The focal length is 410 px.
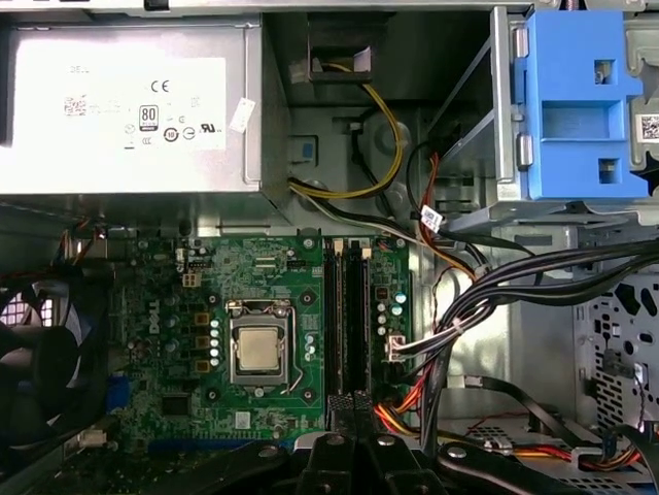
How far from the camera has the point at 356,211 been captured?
1.072 feet

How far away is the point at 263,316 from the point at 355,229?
0.10 metres

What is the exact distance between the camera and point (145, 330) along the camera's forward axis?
1.045ft

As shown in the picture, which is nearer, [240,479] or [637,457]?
[240,479]

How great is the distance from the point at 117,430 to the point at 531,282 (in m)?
0.32

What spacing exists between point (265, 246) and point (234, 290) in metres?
0.04

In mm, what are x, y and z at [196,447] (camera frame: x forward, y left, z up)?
(307, 99, -147)

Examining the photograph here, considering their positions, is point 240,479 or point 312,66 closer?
point 240,479

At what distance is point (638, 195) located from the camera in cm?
16.6

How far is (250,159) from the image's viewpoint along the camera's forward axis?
0.598ft

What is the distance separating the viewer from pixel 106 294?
26.8 cm

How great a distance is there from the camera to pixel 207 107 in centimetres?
18.3

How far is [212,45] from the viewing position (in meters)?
0.18

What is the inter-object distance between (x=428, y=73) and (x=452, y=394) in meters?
0.24

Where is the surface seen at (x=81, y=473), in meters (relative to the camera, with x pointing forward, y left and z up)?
(0.267, 0.163, -0.147)

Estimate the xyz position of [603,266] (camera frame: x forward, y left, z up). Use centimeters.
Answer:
(31.3, -21.4, -1.1)

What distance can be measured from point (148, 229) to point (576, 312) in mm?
354

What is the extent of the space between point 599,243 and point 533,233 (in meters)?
0.09

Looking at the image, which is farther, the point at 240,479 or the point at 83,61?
the point at 83,61

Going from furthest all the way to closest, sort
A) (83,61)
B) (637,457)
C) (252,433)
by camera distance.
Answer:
(252,433)
(637,457)
(83,61)

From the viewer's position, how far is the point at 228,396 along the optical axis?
0.32 meters

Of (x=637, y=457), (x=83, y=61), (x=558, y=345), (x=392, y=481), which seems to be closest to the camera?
(x=392, y=481)

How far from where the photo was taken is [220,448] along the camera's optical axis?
31.1 centimetres
